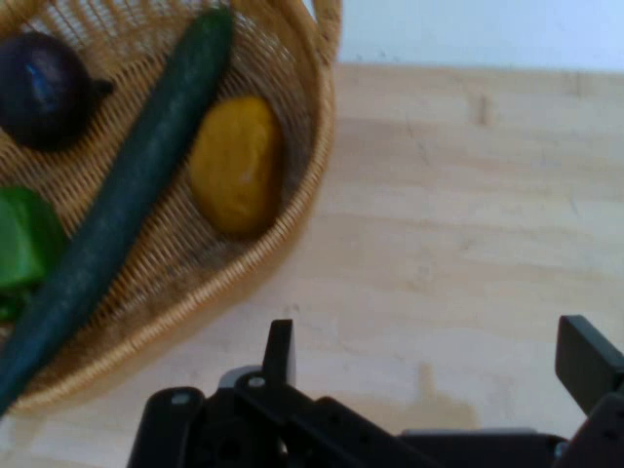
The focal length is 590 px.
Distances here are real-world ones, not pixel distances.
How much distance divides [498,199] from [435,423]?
0.156 meters

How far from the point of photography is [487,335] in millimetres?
387

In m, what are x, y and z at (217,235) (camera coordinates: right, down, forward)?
(-0.068, 0.002, 0.423)

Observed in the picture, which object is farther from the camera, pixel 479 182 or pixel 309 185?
pixel 479 182

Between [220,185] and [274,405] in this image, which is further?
[220,185]

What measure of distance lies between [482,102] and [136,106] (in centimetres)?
26.1

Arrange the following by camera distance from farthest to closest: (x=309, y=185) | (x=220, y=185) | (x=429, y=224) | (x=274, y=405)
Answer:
(x=429, y=224), (x=220, y=185), (x=309, y=185), (x=274, y=405)

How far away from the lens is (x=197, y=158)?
0.386 m

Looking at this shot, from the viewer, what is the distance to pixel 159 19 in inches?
17.99

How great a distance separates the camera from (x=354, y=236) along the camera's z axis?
41.8cm

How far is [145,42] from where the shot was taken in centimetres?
46.4

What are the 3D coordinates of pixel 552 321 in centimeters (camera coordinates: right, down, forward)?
(15.4, 5.7, 38.3)

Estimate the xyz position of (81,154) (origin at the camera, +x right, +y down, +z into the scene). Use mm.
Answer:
(-177, -60, 455)

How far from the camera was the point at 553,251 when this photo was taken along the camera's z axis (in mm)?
394

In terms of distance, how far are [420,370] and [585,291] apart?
0.388 feet

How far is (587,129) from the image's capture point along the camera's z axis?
0.412 m

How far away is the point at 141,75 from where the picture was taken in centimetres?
46.5

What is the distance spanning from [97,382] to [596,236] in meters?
0.355

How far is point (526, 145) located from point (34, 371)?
1.165ft

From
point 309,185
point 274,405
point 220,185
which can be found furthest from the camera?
point 220,185

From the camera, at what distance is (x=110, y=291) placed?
42.5 centimetres

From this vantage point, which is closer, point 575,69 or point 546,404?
point 546,404

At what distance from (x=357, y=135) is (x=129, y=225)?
174mm
